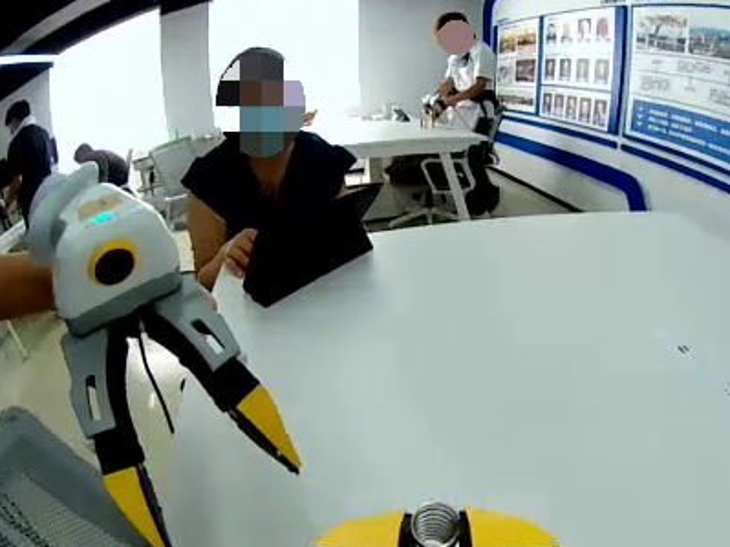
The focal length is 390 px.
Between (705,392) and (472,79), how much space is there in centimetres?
250.7

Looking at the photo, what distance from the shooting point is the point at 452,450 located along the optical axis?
290 millimetres

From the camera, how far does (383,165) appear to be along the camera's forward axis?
2.97 m

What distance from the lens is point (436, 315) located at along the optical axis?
0.47 meters

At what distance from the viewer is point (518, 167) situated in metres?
3.84

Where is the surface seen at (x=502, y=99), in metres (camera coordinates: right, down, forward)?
(1.448, -2.035, 3.897)

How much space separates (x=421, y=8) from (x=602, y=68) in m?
2.46

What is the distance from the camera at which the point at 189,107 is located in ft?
12.84

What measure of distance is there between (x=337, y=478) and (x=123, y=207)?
249 mm

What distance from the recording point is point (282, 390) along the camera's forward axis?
0.38 metres

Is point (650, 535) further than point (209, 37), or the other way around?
point (209, 37)

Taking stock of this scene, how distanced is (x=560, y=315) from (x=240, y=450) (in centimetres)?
40.3

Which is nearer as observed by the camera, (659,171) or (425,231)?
(425,231)

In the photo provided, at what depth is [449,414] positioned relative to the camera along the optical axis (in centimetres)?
32.7

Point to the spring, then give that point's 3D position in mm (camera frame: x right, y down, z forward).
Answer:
(432, 533), at (18, 82, 101)

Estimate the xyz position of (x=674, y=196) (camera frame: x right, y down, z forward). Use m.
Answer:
(1.919, -0.584, 1.861)

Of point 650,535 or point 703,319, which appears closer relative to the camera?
point 650,535

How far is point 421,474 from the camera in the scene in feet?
0.90
